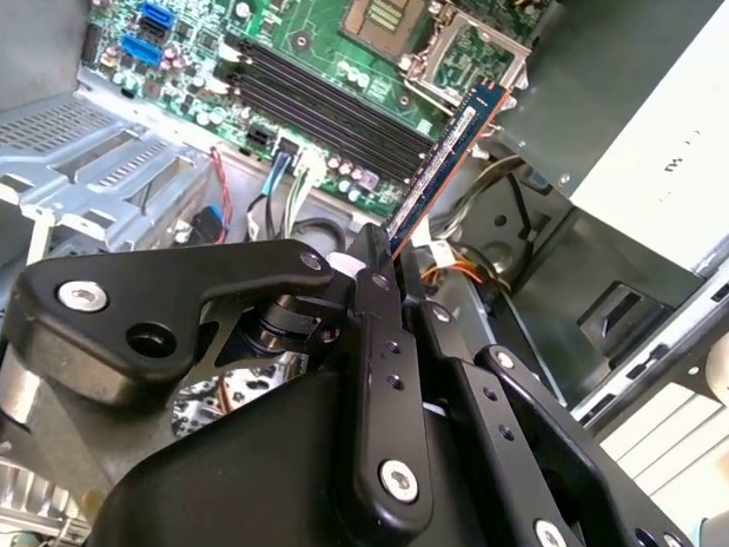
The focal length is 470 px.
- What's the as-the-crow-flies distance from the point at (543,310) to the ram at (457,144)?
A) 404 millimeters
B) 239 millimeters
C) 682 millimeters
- B) 239 millimeters
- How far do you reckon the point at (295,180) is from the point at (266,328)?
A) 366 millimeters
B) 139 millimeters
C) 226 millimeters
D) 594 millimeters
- C) 226 millimeters
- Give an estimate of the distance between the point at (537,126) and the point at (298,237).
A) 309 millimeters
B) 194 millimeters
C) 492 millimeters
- B) 194 millimeters
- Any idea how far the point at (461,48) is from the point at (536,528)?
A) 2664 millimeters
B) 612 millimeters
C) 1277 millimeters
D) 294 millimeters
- D) 294 millimeters
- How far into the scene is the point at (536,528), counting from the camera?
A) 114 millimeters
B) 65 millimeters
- B) 65 millimeters
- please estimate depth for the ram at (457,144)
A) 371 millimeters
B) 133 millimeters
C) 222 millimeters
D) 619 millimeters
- B) 133 millimeters
